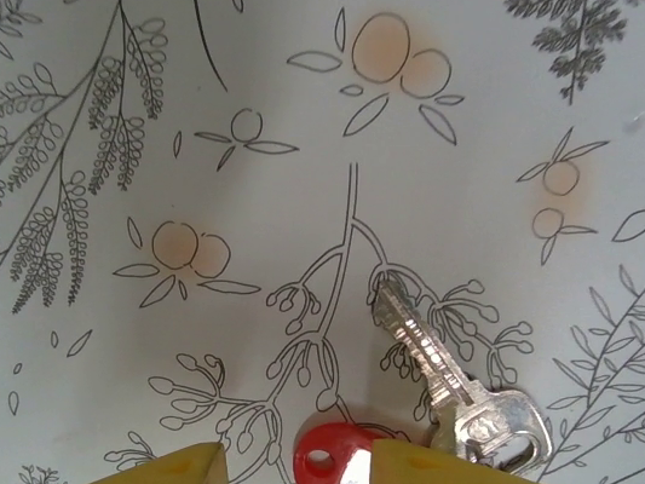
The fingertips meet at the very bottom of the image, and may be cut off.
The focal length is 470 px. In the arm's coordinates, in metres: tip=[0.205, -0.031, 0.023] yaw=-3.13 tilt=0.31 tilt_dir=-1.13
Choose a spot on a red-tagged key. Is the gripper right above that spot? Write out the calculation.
Red-tagged key: at (333, 454)
Going straight down, the gripper lands at: (305, 429)
Gap right in the image ~ 0.006 m
Gap up in the image ~ -0.005 m
Image right, in the arm's axes = (cos(yaw), sin(yaw)) = (cos(-3.13), sin(-3.13)) = (-1.000, -0.012)
Image up, in the arm's axes = (-sin(yaw), cos(yaw)) = (0.012, -1.000)
Move = gap right * image right + gap up * image up = 0.006 * (-1.000, -0.012) + (-0.005) * (0.012, -1.000) = (-0.006, 0.005) m
Target = tip + move = (0.205, -0.031) + (-0.006, 0.005) = (0.199, -0.026) m
Distance to move = sqrt((-0.006)**2 + 0.005**2) = 0.008 m
Lined up (within 0.02 m)? 0.008 < 0.02, so yes
